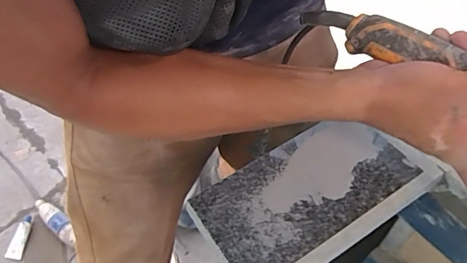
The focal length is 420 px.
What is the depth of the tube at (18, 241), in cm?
112.9
